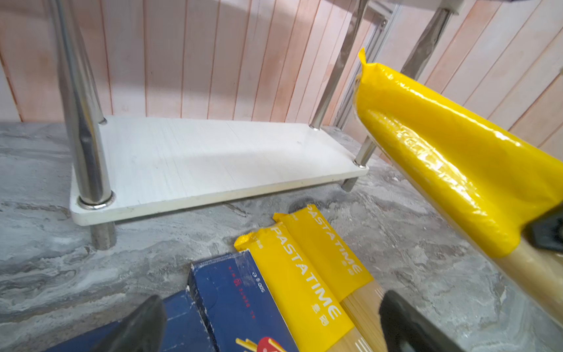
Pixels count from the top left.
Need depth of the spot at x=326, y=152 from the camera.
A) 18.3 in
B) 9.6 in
A) 18.3 in
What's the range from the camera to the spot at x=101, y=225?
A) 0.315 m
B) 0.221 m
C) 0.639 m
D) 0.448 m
B) 0.221 m
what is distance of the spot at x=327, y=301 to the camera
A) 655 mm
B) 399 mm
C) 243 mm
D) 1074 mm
C) 243 mm
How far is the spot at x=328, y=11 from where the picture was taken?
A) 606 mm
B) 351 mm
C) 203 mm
A) 606 mm
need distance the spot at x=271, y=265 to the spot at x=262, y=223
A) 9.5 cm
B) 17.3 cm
A) 9.5 cm
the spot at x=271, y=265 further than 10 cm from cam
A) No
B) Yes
B) Yes
